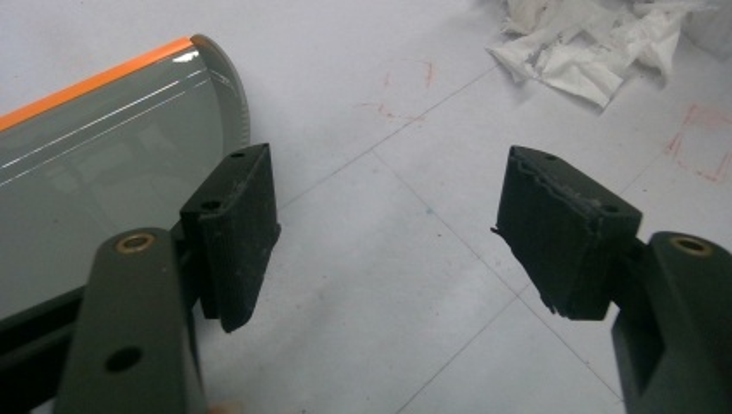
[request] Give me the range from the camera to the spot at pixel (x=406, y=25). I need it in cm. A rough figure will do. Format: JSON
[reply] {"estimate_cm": 22}
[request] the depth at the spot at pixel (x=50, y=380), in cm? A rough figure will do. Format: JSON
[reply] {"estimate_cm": 6}
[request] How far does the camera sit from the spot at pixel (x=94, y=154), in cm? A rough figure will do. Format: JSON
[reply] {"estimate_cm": 17}
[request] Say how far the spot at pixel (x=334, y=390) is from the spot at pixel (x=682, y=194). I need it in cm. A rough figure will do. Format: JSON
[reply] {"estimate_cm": 18}
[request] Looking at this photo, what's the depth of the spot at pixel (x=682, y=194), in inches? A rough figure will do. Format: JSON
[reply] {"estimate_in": 7}
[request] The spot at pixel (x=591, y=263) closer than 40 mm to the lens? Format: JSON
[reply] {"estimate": false}
